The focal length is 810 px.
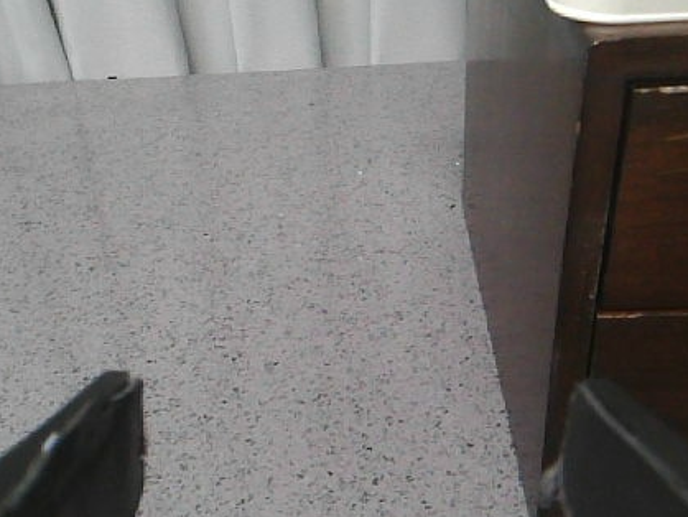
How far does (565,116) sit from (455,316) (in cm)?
21.8

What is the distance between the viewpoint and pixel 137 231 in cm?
53.1

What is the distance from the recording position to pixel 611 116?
22.3 centimetres

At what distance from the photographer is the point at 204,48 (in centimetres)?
72.3

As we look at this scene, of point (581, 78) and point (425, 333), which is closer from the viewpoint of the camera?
point (581, 78)

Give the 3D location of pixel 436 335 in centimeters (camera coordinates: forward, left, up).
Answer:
(43.2, -4.9, -4.0)

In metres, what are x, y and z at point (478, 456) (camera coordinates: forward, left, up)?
(0.367, -0.060, -0.087)

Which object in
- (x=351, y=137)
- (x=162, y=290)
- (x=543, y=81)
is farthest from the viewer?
(x=351, y=137)

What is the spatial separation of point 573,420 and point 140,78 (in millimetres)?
683

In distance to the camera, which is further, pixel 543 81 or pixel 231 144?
pixel 231 144

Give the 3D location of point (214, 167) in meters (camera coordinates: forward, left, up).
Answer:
(0.595, 0.095, 0.067)

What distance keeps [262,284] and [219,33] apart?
1.062ft

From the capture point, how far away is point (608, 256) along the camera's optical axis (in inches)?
9.87

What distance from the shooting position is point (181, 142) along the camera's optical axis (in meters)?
0.63

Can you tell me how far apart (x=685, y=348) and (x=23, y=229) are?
0.42m

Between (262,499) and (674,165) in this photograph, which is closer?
(674,165)

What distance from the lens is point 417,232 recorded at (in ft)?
1.67

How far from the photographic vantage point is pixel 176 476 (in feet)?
1.21

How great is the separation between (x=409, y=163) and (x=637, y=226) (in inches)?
13.57

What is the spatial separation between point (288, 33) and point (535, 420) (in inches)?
18.99

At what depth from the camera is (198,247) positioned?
51.1 cm

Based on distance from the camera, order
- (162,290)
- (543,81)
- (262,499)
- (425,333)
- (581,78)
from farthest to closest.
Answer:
(162,290) → (425,333) → (262,499) → (543,81) → (581,78)

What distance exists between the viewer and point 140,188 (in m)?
0.57
